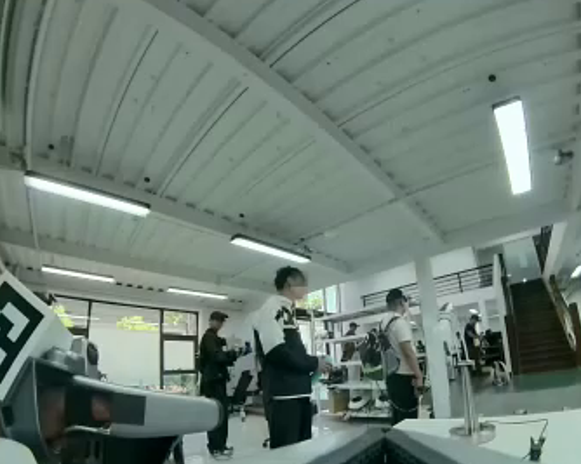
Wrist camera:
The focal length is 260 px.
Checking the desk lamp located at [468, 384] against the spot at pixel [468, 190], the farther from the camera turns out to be the spot at pixel [468, 190].
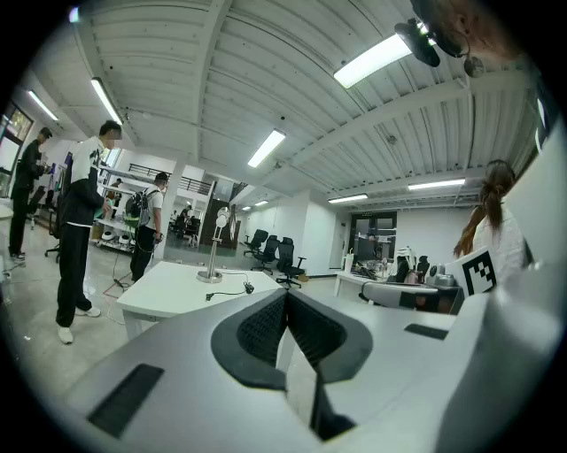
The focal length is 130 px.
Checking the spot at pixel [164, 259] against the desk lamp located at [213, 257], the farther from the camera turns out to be the spot at pixel [164, 259].
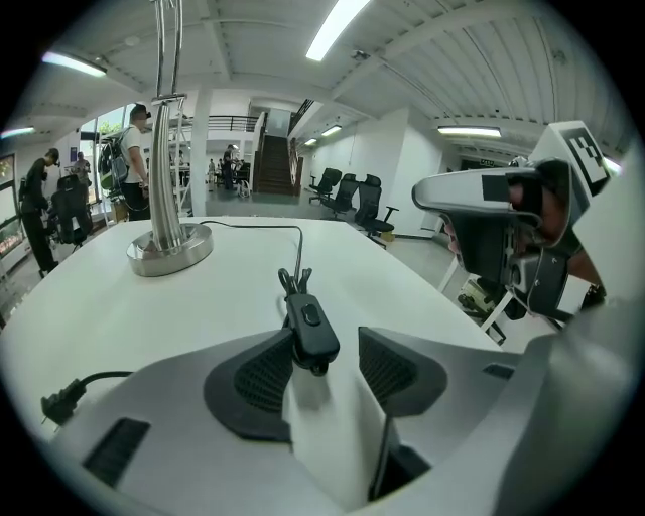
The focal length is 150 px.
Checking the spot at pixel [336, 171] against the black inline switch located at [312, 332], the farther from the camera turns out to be the spot at pixel [336, 171].
